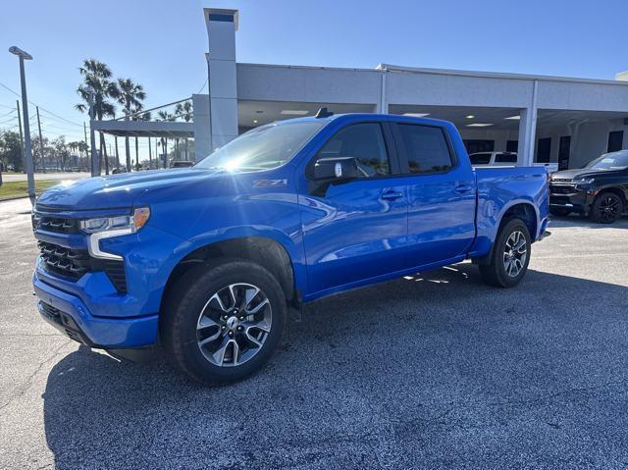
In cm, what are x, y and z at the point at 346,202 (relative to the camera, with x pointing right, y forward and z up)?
(28, 365, 27)

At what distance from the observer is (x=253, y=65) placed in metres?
16.2

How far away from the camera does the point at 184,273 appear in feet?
10.0

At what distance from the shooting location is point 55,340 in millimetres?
4004

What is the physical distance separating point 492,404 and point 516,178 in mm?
3325

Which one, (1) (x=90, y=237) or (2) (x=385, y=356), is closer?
(1) (x=90, y=237)

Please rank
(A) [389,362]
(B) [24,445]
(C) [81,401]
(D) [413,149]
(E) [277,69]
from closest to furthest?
(B) [24,445], (C) [81,401], (A) [389,362], (D) [413,149], (E) [277,69]

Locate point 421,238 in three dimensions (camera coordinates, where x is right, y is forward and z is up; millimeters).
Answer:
(1064, 4301, -39)

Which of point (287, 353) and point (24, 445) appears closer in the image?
point (24, 445)

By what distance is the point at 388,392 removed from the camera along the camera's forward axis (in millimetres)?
3062

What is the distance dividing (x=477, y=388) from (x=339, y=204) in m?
1.73

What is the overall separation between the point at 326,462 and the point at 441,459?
2.06 feet

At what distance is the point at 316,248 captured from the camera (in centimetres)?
351

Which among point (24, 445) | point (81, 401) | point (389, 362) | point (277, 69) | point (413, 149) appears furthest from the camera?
point (277, 69)

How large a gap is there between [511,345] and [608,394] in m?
0.87

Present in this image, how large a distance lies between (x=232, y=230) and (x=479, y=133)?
32695 millimetres

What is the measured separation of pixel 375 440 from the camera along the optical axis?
2.55 metres

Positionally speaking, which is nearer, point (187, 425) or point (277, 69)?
point (187, 425)

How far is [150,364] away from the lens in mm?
3514

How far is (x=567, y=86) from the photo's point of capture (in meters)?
19.3

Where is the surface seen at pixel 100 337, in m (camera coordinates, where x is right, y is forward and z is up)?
(-1.34, 2.74, -0.64)

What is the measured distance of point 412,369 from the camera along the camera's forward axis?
3.40 m

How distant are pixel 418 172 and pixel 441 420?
7.89ft
